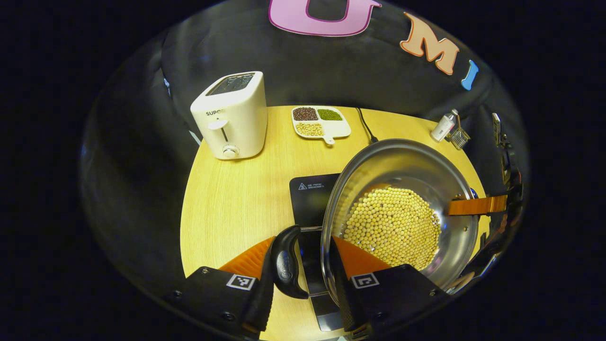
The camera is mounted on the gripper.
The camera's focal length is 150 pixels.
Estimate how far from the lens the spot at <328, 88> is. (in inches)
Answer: The camera sees the spot at <328, 88> at a depth of 16.3 inches.
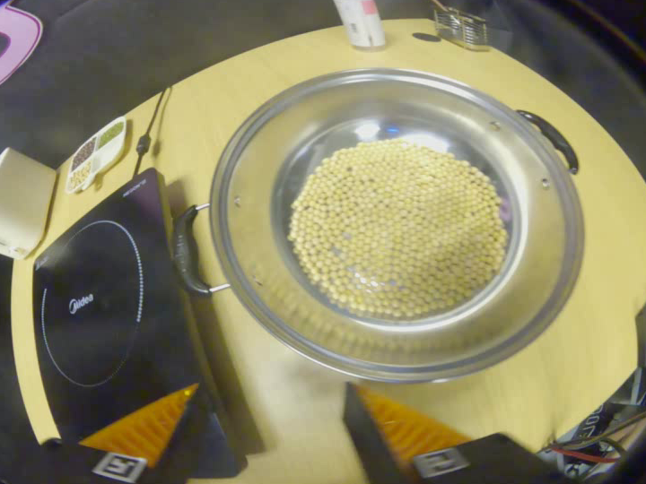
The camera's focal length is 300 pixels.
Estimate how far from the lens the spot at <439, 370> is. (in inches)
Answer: The camera sees the spot at <439, 370> at a depth of 6.0 inches.
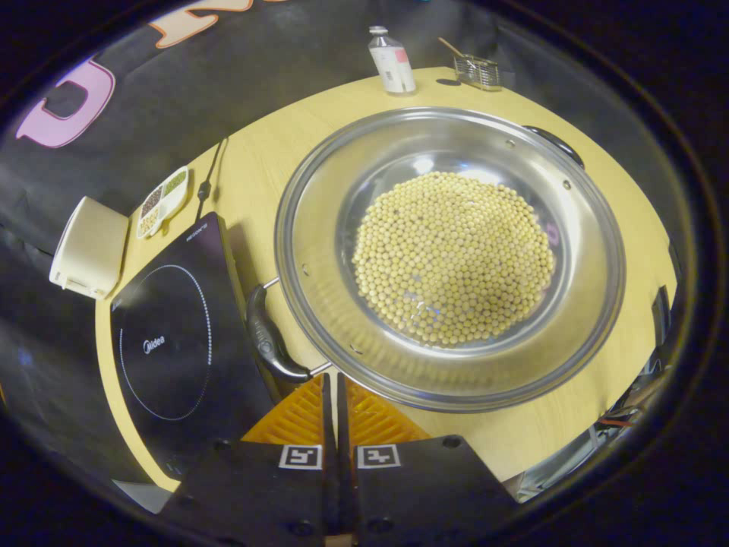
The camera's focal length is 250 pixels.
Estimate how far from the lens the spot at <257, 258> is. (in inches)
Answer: The camera sees the spot at <257, 258> at a depth of 10.0 inches.
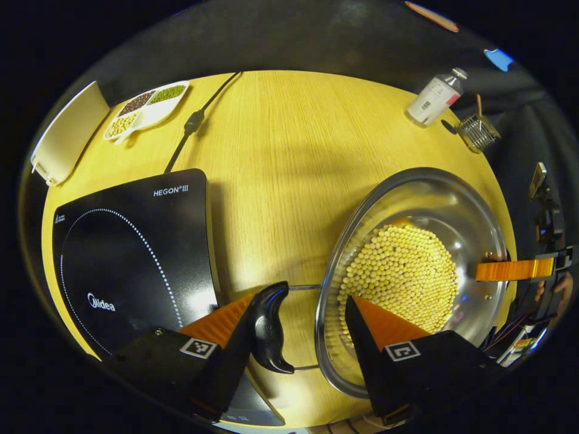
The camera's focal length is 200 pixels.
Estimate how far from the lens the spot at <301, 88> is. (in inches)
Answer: The camera sees the spot at <301, 88> at a depth of 10.4 inches.
